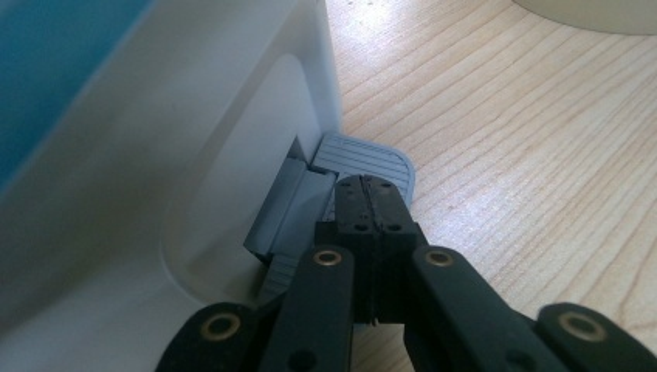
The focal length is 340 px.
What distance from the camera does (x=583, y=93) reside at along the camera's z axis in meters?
0.14

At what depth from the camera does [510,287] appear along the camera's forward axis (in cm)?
11.2

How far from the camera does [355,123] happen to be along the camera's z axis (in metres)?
0.16

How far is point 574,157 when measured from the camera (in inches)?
5.13

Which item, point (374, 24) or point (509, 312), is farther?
point (374, 24)

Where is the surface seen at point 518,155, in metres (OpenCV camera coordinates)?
(0.076, -0.012, 0.135)

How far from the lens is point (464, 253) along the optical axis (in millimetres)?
120

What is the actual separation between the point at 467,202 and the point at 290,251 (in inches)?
2.89

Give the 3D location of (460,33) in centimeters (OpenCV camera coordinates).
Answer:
(6.8, -7.9, 17.3)

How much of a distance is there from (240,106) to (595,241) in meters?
0.12

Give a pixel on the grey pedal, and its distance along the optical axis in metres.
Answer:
(372, 160), 0.130 metres

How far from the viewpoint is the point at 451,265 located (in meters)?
0.07

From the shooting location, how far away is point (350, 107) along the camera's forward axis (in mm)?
161

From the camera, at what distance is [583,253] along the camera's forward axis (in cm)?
11.3

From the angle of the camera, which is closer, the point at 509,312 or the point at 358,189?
the point at 509,312

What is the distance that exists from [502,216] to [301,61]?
0.297 feet

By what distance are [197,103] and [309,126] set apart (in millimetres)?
63

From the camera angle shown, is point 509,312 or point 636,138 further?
point 636,138
